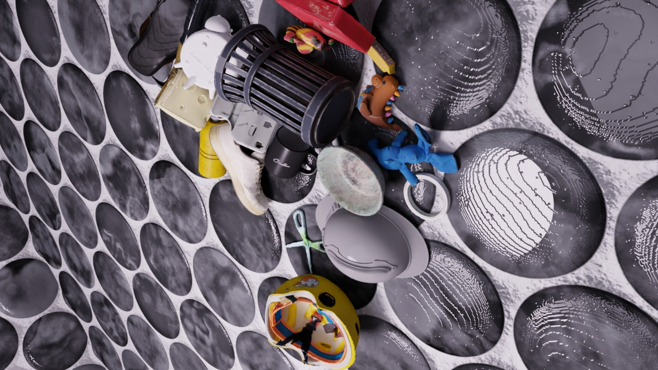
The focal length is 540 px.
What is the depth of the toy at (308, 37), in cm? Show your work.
Edge pixels: (287, 27), (327, 47)
Actual size across the view ~ 8.3 cm
Apparent size = sqrt((327 - 287)**2 + (47 - 27)**2) = 45 px
Distance from the camera = focal length * actual size / apparent size = 540 * 8.3 / 45 = 99.6 cm
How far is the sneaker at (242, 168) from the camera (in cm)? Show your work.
Edge pixels: (220, 124), (265, 212)
Actual size across the view ~ 22.9 cm
Apparent size = sqrt((265 - 220)**2 + (212 - 124)**2) = 99 px
Distance from the camera = focal length * actual size / apparent size = 540 * 22.9 / 99 = 124.9 cm
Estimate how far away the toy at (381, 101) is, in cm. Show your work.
Edge pixels: (387, 74), (387, 129)
Actual size across the view ~ 9.8 cm
Apparent size = 129 - 74 = 55 px
Distance from the camera = focal length * actual size / apparent size = 540 * 9.8 / 55 = 96.2 cm
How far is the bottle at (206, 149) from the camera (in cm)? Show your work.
Edge pixels: (212, 121), (212, 178)
Actual size across the view ~ 13.8 cm
Apparent size = 178 - 121 = 57 px
Distance from the camera = focal length * actual size / apparent size = 540 * 13.8 / 57 = 130.7 cm
